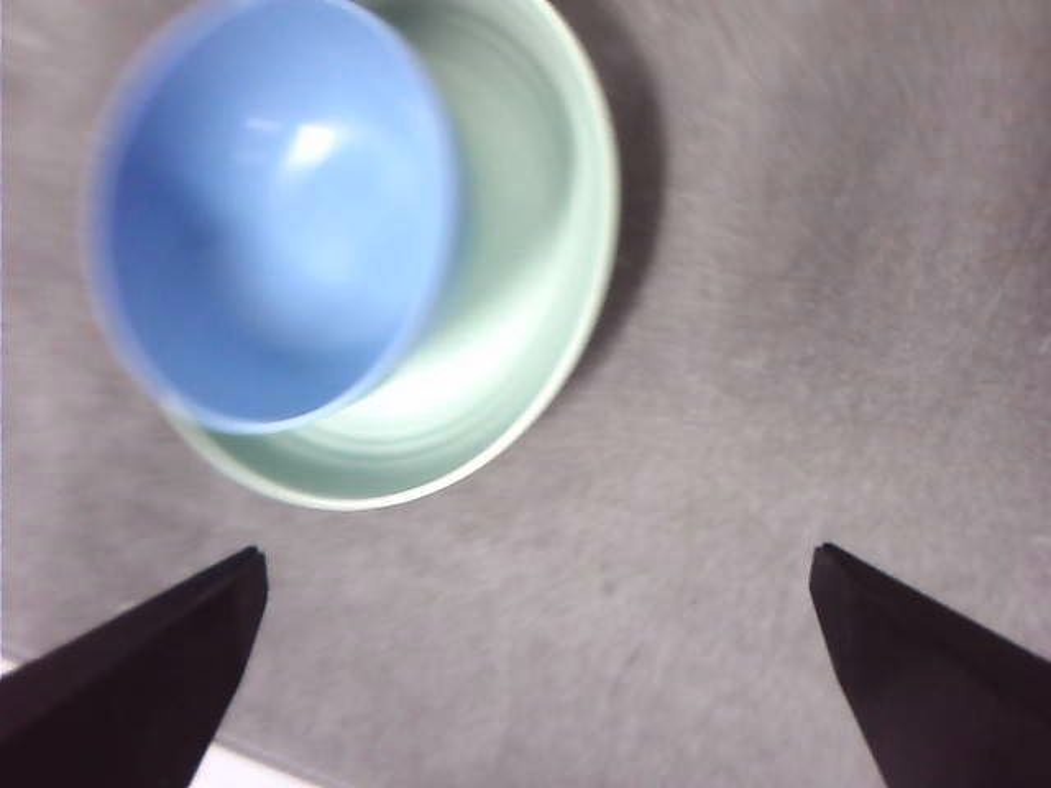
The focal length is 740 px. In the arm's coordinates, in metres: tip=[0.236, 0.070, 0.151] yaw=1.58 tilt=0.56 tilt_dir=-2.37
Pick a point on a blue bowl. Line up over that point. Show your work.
Blue bowl: pixel (275, 192)
Spot straight below the gripper: (697, 491)
Offset right in the picture ≈ -0.163 m
Offset up in the picture ≈ 0.111 m
Picture right, in the arm's axes = (cos(yaw), sin(yaw)) = (cos(1.58), sin(1.58)) = (-0.009, 1.000)
Picture up, in the arm's axes = (-sin(yaw), cos(yaw)) = (-1.000, -0.009)
Move = offset right · picture right + offset up · picture up = -0.163 · (-0.009, 1.000) + 0.111 · (-1.000, -0.009) = (-0.110, -0.164) m
Target = tip + move = (0.236, 0.070) + (-0.110, -0.164) = (0.126, -0.094) m
Length of the move = √((-0.110)² + (-0.164)²) = 0.197 m
Lined up already (within 0.02 m)? 0.197 ≥ 0.02, so no
